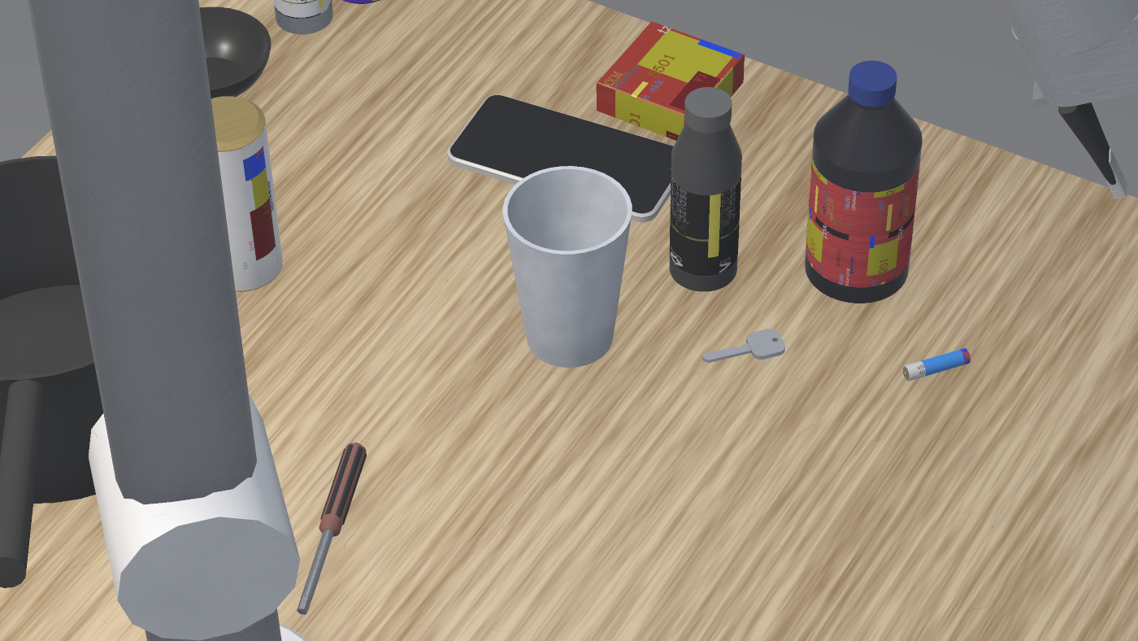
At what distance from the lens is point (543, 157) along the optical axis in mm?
1894

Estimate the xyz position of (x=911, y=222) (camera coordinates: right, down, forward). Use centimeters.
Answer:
(22.5, -6.4, 177.3)

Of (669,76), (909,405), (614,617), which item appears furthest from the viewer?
(669,76)

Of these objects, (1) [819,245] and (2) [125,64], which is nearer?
(2) [125,64]

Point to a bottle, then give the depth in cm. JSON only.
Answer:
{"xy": [863, 190], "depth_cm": 172.7}

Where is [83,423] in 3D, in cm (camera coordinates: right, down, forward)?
(-29.5, 6.3, 164.0)

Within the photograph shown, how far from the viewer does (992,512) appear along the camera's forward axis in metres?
1.669

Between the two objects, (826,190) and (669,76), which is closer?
(826,190)

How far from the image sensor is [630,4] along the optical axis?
3.432 meters

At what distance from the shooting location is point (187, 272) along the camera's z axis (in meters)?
1.255

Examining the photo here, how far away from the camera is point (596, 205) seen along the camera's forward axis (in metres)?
1.738

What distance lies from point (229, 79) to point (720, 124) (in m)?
0.427

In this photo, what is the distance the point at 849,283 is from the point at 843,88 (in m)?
1.553

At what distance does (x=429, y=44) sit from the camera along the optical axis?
6.548 ft

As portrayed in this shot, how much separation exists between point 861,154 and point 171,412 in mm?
572

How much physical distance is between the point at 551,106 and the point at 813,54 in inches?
57.44

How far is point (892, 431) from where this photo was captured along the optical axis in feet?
5.635

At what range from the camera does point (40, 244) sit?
1788mm
